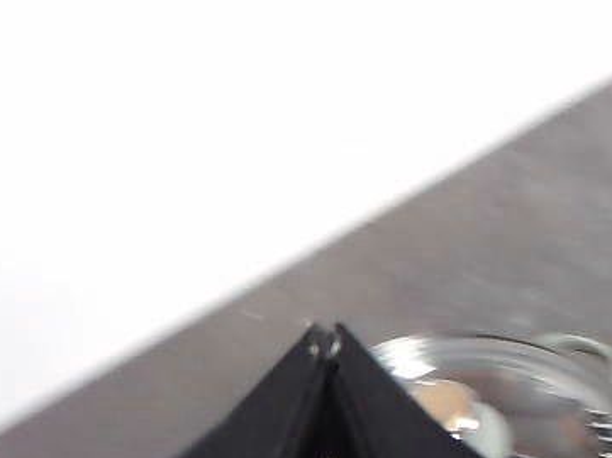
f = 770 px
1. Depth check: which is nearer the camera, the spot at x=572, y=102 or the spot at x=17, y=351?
the spot at x=17, y=351
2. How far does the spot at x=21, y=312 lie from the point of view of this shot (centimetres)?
78.5 cm
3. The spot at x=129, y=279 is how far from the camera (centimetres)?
83.5 cm
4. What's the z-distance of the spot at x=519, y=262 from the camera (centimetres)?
81.8 cm
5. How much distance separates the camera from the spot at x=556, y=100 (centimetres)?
108.2 cm
